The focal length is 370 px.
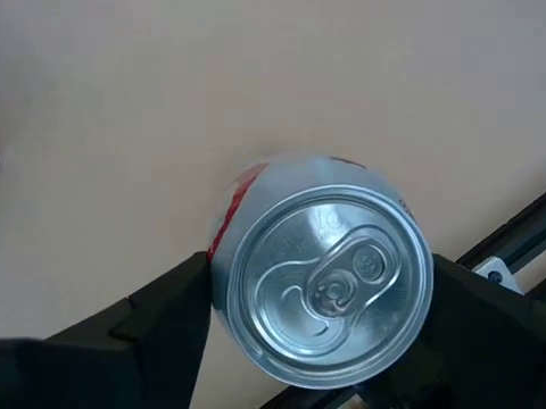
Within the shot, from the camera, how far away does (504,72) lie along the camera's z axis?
206 mm

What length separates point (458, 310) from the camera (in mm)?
84

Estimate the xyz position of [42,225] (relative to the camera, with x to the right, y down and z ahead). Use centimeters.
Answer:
(-11.2, 1.0, 18.2)

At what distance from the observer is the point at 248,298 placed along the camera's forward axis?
0.091 m

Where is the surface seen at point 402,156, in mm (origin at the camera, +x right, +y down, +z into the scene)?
(70, -26, 201)

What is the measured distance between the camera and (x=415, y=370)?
7.48 inches

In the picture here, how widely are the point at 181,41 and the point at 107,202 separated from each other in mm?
89

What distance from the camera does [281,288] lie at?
0.303 ft

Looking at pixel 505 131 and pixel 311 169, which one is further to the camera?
pixel 505 131

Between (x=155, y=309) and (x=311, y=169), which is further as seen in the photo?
(x=311, y=169)

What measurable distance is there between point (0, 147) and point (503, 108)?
0.865 ft

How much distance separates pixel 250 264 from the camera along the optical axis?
90 mm

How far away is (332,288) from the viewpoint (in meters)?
0.093

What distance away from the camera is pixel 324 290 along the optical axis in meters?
0.093

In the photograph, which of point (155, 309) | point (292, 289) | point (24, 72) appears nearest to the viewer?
point (155, 309)

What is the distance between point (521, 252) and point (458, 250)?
0.110 ft

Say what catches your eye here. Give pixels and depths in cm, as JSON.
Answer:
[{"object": "silver-and-red can", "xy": [320, 283], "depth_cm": 9.3}]

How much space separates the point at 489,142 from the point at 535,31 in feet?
0.226
